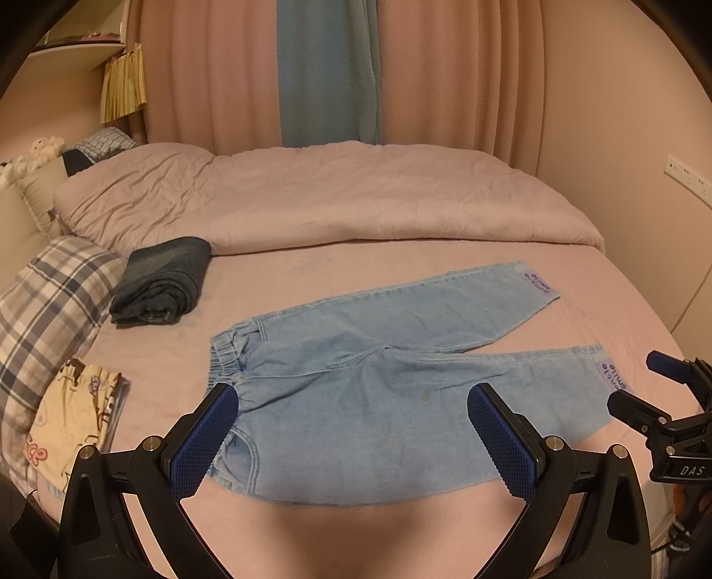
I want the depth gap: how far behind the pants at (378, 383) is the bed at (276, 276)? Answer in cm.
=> ~20.9 cm.
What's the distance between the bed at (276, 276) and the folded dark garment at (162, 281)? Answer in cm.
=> ~22.9 cm.
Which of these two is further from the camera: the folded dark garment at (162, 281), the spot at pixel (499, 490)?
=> The folded dark garment at (162, 281).
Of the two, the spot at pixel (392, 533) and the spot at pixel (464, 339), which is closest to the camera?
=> The spot at pixel (392, 533).
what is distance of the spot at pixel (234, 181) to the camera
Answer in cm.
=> ~85.4 cm.
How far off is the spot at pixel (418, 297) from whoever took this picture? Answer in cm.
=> ~46.2 cm.
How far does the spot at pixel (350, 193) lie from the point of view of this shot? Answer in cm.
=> ~66.3 cm.
